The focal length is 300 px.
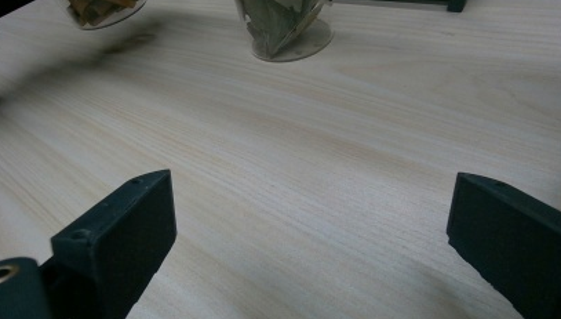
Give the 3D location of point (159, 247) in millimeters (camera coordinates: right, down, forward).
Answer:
(-31, 22, 76)

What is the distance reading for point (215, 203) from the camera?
14.3 centimetres

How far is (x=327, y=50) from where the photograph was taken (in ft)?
0.683

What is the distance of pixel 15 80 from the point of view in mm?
277

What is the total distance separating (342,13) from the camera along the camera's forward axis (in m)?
0.238

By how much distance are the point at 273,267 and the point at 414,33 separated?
17.9 centimetres

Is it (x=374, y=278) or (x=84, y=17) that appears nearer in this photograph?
(x=374, y=278)

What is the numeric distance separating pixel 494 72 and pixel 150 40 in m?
0.268

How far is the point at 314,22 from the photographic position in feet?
0.666

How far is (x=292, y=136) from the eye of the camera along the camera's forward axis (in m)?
0.162

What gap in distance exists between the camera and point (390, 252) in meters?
0.113

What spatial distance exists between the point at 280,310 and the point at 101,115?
0.183 metres

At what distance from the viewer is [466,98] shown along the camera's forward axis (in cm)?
15.5

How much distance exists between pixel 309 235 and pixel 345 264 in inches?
0.73

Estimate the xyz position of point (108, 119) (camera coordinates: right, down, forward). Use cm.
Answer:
(-11.8, -2.7, 20.5)

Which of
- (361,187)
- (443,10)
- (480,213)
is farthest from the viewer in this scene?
(443,10)

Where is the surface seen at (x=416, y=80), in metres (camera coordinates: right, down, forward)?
(0.079, -0.045, 0.171)

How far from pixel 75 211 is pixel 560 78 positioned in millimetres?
261

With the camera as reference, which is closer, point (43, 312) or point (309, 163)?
point (43, 312)

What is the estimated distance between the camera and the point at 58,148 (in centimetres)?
19.6

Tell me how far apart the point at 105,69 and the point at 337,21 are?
0.642ft

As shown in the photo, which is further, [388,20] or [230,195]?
[388,20]

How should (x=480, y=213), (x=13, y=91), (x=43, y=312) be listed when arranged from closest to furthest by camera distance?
(x=43, y=312) < (x=480, y=213) < (x=13, y=91)
